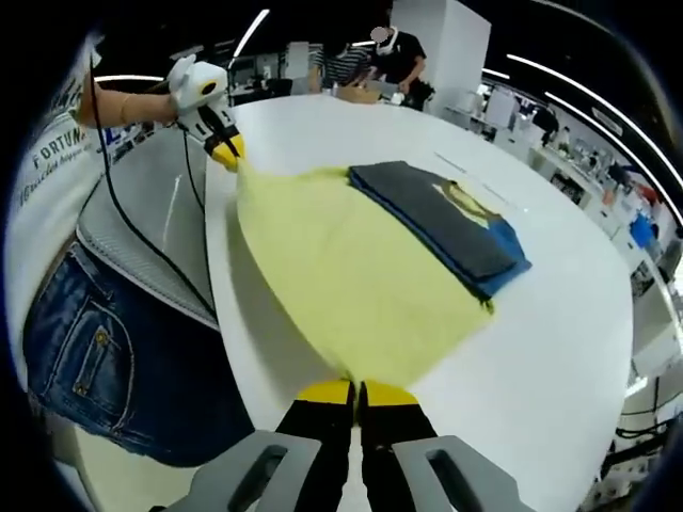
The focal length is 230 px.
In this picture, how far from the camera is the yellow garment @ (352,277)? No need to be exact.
23 cm.
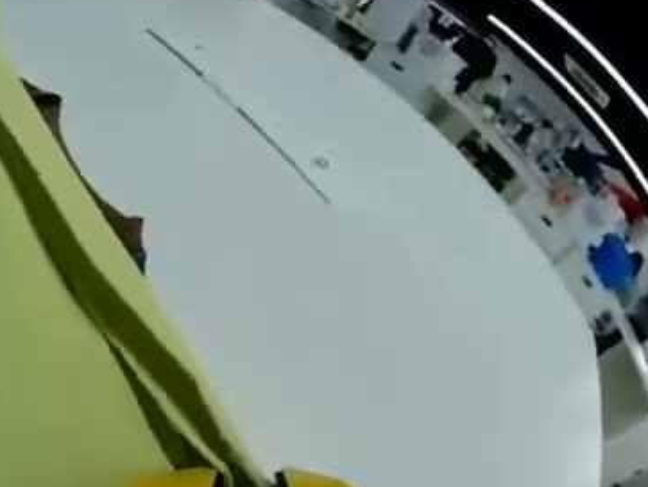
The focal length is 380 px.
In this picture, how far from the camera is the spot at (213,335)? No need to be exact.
15 cm.
